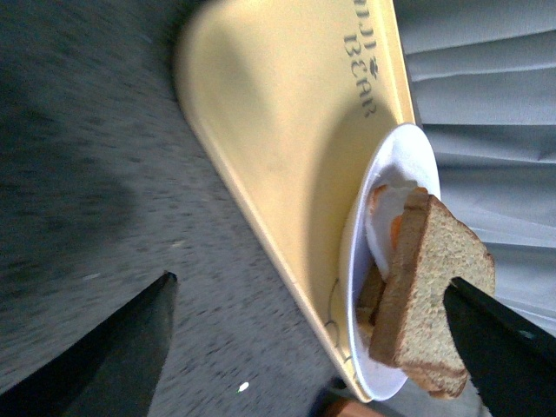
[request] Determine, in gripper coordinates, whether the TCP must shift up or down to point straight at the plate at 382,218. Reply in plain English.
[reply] In the gripper's own frame, the vertical direction toward the plate at 382,218 is down.
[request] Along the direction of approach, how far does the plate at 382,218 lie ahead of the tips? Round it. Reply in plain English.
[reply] The approach-axis offset between the TCP and the plate at 382,218 is 14 centimeters.
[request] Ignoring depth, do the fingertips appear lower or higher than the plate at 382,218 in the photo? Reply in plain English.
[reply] In the photo, the fingertips appear lower than the plate at 382,218.
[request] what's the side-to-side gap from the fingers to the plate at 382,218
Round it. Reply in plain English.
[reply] The side offset from the fingertips to the plate at 382,218 works out to 7 centimeters to the right.
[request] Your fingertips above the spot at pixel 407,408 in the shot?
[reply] Yes.
